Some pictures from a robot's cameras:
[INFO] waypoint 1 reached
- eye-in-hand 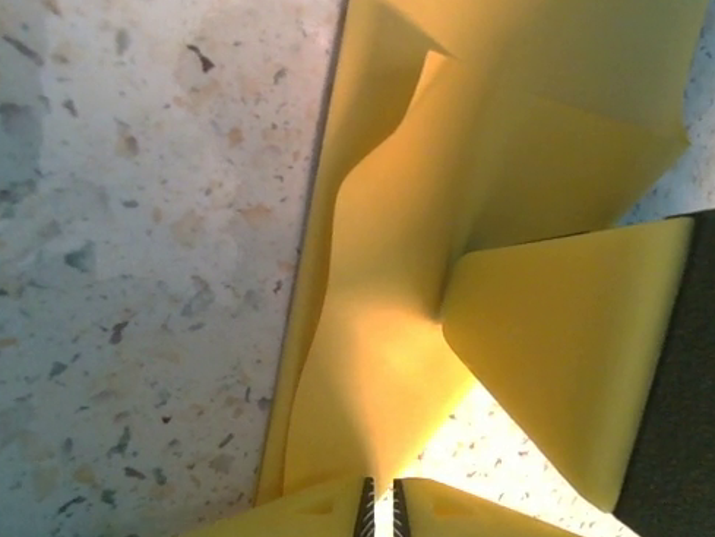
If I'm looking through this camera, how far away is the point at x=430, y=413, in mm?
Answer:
101
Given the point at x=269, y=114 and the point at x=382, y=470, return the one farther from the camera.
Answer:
point at x=382, y=470
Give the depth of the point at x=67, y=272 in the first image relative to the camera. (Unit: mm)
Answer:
61
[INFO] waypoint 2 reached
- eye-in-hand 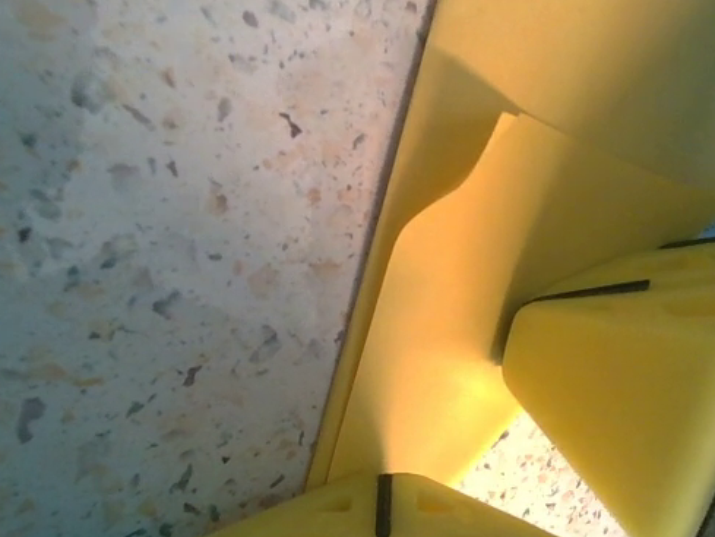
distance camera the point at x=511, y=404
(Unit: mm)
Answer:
105
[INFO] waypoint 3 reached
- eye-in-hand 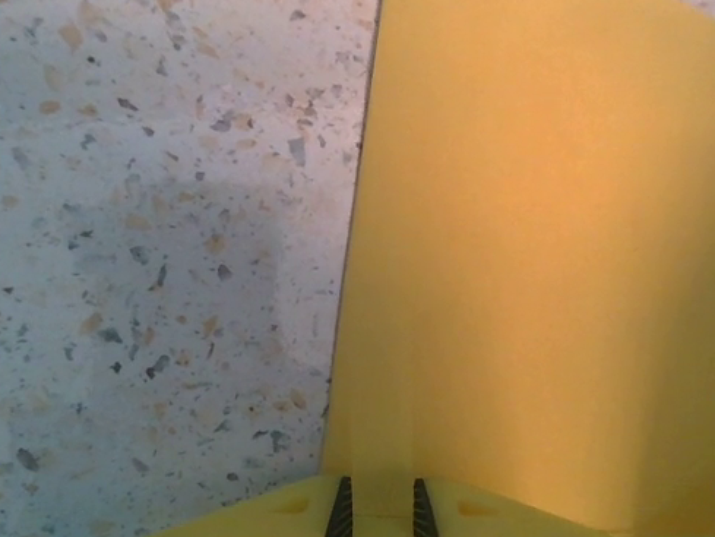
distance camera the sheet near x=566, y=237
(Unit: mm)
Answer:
107
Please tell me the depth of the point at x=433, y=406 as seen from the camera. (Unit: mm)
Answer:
101
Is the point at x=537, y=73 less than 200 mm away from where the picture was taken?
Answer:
Yes.
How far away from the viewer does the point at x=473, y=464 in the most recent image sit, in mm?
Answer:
103
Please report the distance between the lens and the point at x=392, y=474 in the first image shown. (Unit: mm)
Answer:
99
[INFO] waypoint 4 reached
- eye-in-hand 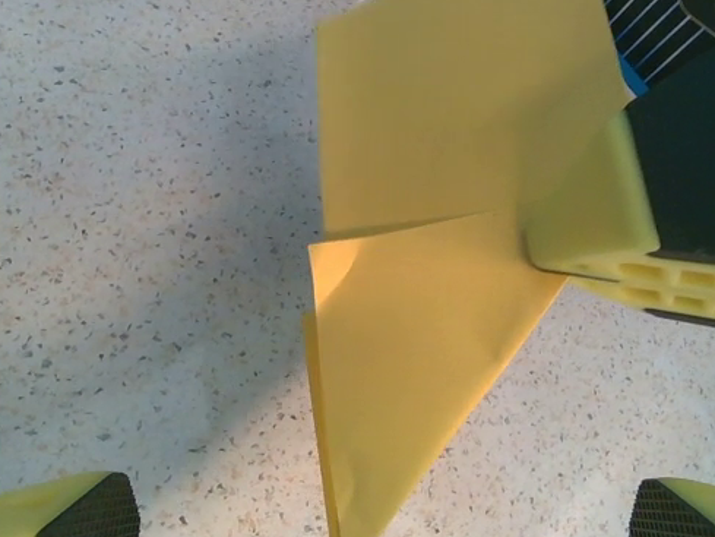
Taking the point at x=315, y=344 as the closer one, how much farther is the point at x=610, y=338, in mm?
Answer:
203
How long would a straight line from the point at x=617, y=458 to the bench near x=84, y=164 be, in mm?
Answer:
317
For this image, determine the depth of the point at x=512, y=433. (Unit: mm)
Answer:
290
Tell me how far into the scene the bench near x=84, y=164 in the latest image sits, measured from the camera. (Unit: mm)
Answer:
262
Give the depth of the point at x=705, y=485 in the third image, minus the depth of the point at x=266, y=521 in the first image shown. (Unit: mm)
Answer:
47
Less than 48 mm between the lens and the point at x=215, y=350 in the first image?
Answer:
No.
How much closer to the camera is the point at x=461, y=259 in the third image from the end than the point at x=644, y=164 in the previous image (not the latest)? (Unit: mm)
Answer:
24
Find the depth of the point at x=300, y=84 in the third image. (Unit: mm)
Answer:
92
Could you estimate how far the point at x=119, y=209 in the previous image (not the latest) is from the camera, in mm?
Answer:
85
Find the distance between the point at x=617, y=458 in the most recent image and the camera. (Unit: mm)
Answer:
313
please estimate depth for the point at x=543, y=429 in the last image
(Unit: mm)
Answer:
301
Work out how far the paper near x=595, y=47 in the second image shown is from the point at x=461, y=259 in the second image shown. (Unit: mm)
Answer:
43
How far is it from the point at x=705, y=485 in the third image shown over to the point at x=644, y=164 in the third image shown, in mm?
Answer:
71
